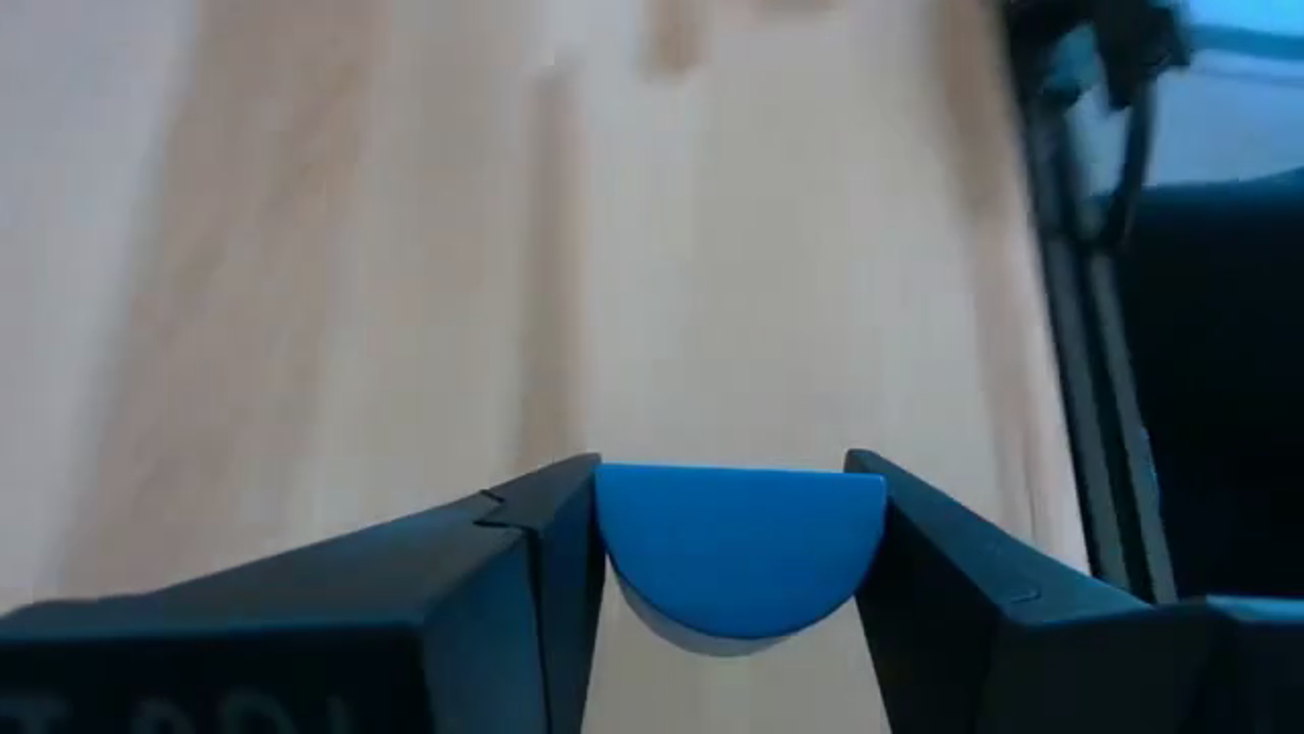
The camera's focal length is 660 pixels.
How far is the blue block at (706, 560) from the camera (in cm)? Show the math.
Physical size ≈ 3.5 cm
Edges: (610, 556), (869, 567)
Apparent size = √((869 − 610)² + (567 − 556)²) = 259 px
Depth = focal length × physical size / apparent size = 660 × 3.5 / 259 = 8.9 cm
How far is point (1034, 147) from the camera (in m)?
0.196
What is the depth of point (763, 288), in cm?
17.1
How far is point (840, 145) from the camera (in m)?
0.189
